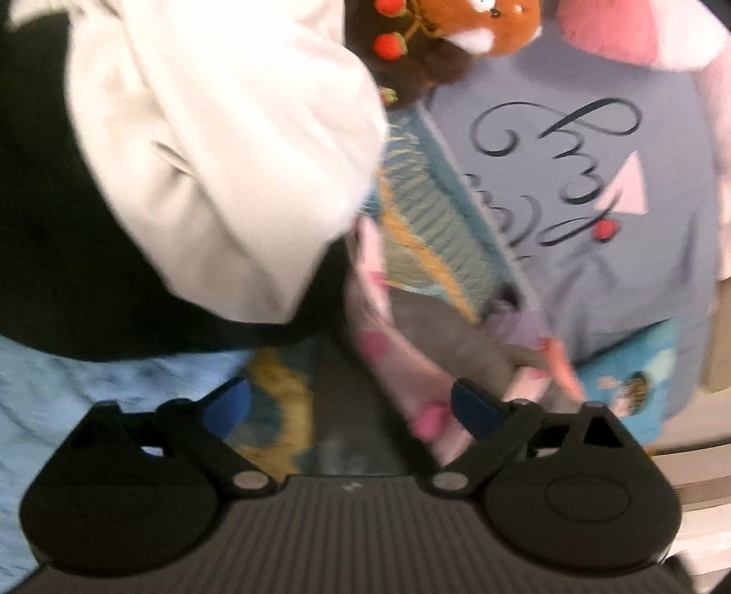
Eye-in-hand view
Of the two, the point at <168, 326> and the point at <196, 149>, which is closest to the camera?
The point at <196, 149>.
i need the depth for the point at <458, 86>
370 mm.
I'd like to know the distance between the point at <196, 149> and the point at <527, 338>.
391 mm.
